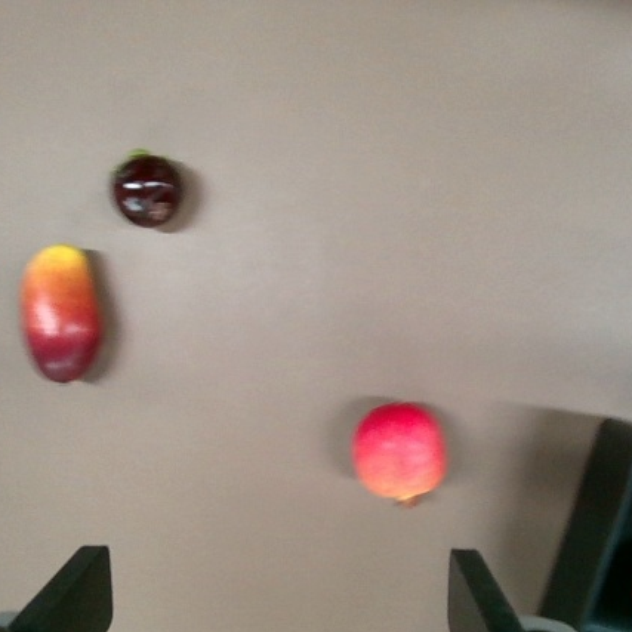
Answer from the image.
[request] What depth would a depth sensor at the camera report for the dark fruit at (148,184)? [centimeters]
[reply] ~46.9 cm
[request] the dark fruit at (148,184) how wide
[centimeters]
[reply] ~5.7 cm
